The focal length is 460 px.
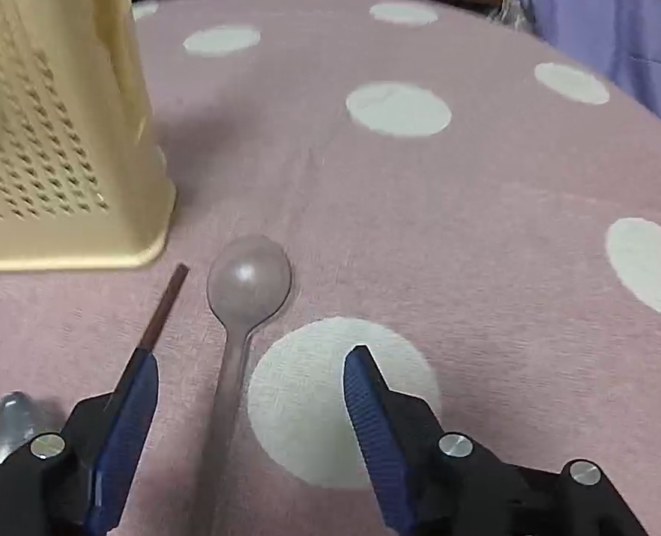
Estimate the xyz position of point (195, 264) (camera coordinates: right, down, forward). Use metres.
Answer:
(-0.062, -0.001, 0.207)

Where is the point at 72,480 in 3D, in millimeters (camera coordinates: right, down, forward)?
(-41, 37, 62)

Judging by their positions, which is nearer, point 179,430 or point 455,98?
point 179,430

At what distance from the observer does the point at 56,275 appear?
199mm

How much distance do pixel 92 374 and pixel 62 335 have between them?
28mm

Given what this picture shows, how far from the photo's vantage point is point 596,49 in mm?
527

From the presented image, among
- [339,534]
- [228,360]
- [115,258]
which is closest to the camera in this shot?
[339,534]

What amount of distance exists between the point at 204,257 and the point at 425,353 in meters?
0.108

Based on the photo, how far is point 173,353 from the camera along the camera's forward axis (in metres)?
0.177

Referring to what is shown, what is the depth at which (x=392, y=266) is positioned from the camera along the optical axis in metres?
0.208

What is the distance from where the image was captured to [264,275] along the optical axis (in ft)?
0.607

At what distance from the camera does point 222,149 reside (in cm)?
26.4

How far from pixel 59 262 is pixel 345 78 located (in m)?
0.238

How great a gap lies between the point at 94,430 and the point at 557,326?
0.603ft

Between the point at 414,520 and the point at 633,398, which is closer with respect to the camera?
the point at 414,520

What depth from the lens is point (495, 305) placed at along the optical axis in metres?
0.195

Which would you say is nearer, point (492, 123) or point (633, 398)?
point (633, 398)

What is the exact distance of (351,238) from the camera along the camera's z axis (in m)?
0.219

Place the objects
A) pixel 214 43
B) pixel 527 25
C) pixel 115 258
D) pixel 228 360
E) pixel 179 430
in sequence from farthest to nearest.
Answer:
pixel 527 25, pixel 214 43, pixel 115 258, pixel 228 360, pixel 179 430

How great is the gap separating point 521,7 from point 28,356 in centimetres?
71.8

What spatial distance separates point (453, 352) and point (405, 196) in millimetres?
92

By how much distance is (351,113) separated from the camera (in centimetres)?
29.1

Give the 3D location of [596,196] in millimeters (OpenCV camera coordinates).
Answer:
(163, -39, 243)
